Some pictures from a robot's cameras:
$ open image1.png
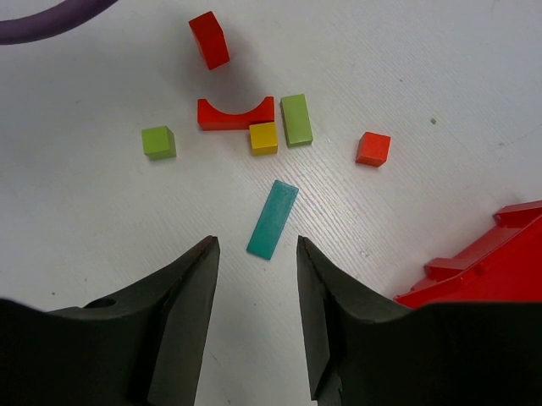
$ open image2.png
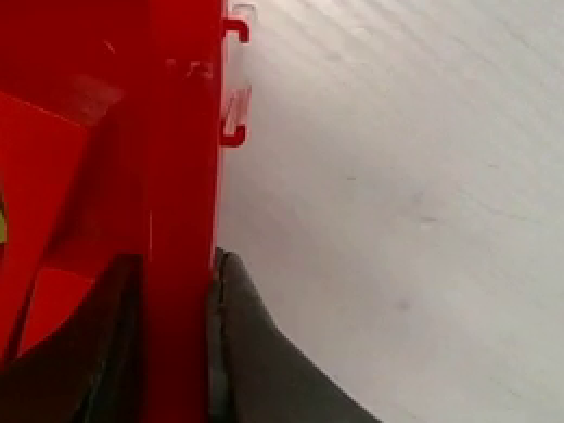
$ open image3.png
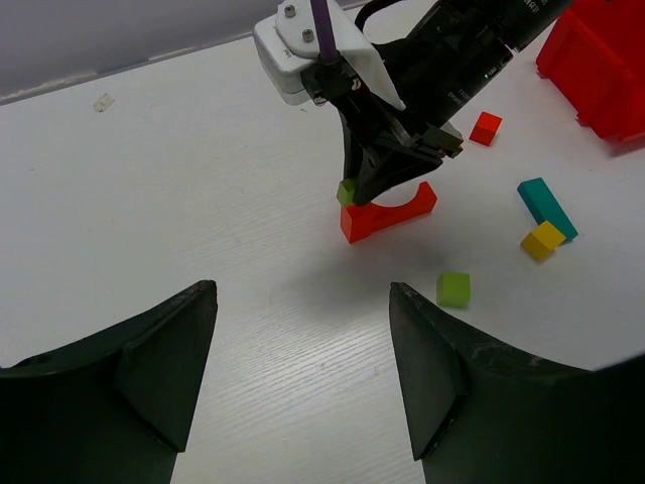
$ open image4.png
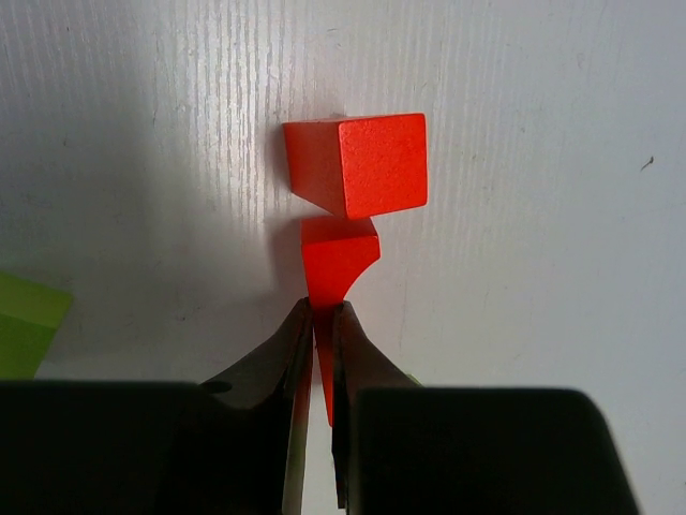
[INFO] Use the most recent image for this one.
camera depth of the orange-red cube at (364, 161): 10.5 cm
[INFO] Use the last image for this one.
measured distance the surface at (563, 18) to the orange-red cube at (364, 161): 13.4 cm
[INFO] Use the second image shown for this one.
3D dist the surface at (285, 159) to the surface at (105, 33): 5.6 cm
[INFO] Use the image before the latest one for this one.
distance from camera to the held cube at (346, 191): 33.4 cm
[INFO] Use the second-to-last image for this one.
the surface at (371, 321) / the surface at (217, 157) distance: 26.3 cm
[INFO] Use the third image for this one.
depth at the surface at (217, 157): 47.2 cm
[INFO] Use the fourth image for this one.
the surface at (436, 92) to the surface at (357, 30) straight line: 3.9 cm
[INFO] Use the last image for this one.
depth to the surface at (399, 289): 18.1 cm
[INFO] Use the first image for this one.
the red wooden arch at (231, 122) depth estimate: 32.5 cm
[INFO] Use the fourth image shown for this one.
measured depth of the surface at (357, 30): 14.3 cm
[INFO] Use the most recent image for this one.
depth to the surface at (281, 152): 14.5 cm
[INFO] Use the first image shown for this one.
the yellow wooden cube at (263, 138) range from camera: 31.9 cm
